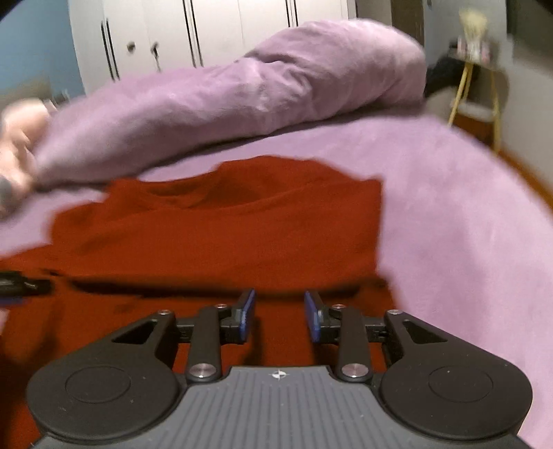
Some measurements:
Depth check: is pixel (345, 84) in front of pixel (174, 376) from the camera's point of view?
No.

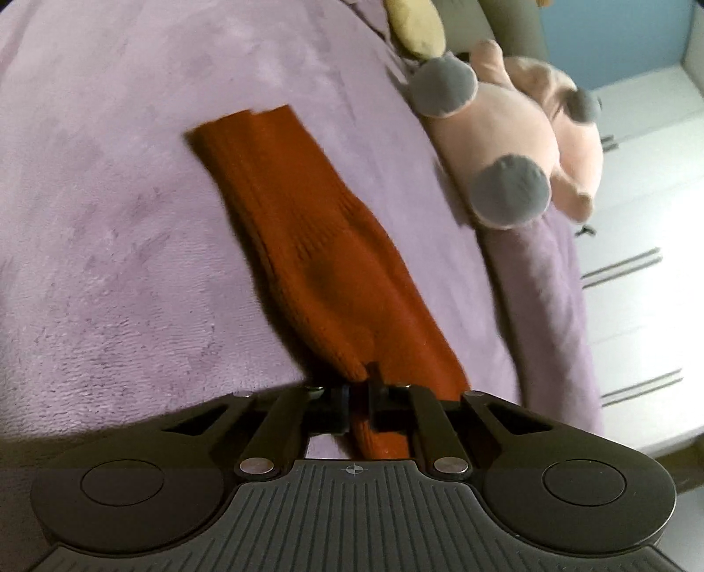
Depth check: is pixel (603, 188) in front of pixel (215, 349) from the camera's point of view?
No.

